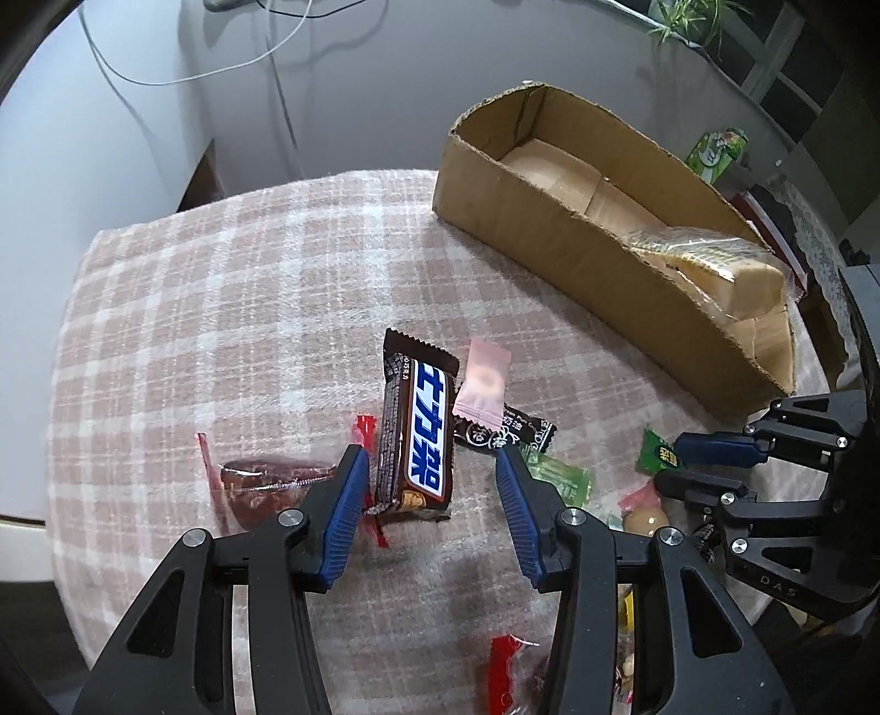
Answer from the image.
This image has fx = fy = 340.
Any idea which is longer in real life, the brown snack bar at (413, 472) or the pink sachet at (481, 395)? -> brown snack bar
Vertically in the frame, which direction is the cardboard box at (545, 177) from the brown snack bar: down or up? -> up
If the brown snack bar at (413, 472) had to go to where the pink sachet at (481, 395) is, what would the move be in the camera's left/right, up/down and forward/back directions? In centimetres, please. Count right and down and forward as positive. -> [+2.8, -2.6, +2.6]
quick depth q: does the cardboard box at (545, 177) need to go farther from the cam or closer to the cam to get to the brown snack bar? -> closer
